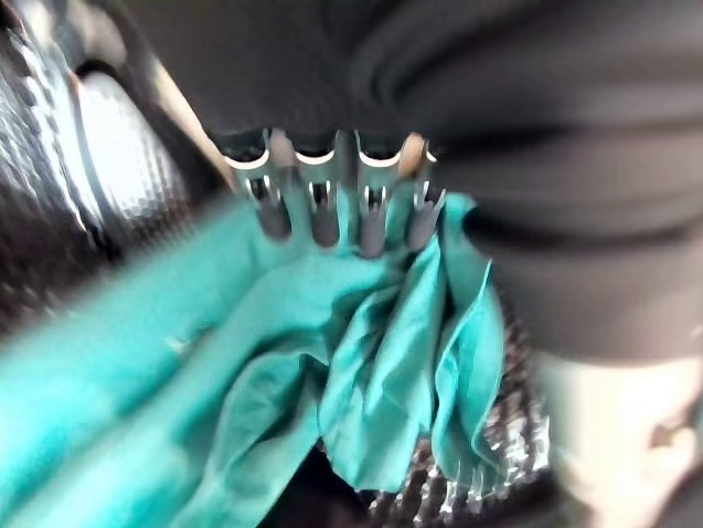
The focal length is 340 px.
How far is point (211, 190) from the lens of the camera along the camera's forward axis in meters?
0.097

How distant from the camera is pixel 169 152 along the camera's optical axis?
0.312 feet

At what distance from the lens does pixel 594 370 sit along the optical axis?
0.061m

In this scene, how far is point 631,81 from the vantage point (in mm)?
28

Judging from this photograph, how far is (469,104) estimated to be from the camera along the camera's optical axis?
4.2 centimetres

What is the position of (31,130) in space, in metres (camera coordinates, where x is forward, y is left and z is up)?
(0.078, 0.070, 0.029)

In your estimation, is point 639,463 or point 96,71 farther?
point 96,71

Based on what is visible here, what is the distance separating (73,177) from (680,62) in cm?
10.6

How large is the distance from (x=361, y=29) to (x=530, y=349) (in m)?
0.061

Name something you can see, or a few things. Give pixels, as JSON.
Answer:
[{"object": "bunched teal cloth", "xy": [363, 362]}]

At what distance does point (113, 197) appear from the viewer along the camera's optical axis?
0.289ft

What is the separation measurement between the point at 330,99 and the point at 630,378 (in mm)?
69

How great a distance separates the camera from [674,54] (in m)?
0.030

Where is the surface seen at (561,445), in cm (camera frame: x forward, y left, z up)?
(7.2, -4.6, -4.0)

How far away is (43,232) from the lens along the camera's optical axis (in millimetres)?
99

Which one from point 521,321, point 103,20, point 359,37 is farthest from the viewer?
point 103,20

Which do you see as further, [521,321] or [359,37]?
[521,321]

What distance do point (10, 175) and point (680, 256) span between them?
14.8 cm
